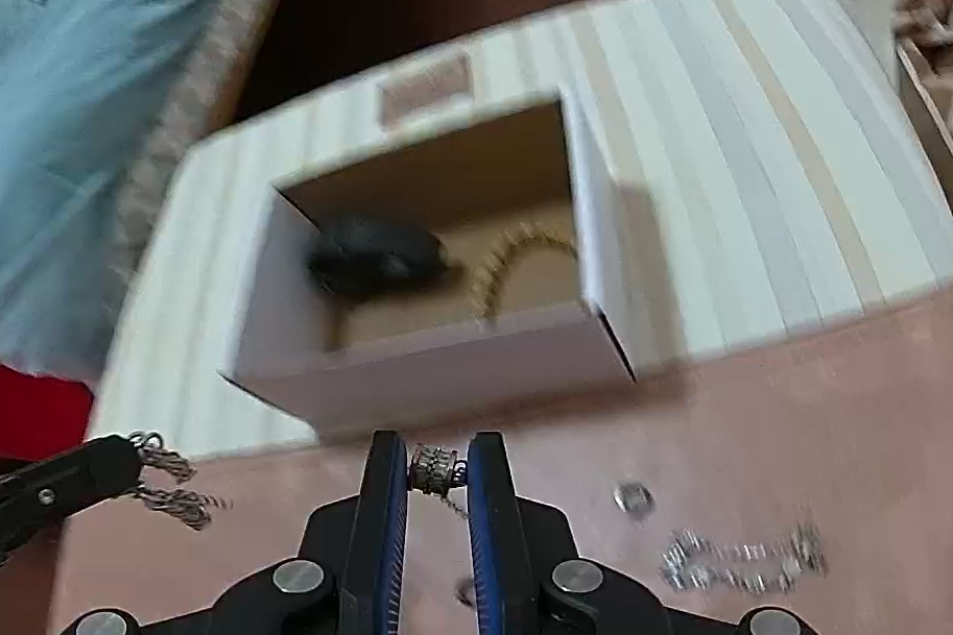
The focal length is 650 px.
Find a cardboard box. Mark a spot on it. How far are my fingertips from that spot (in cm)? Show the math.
Where the fingertips would meet: at (440, 464), depth: about 12.9 cm
Cardboard box: at (389, 361), depth: about 26.6 cm
Ahead = object depth - fingertip depth = 26.6 - 12.9 = 13.7 cm
Right of the fingertips: about -2.0 cm
Down from the fingertips: about -0.5 cm
Distance = sqrt(ahead^2 + right^2 + down^2) = sqrt(13.7^2 + (-2.0)^2 + (-0.5)^2) = 13.9 cm
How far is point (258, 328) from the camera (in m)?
0.322
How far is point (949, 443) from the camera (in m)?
0.192
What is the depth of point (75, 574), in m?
0.377
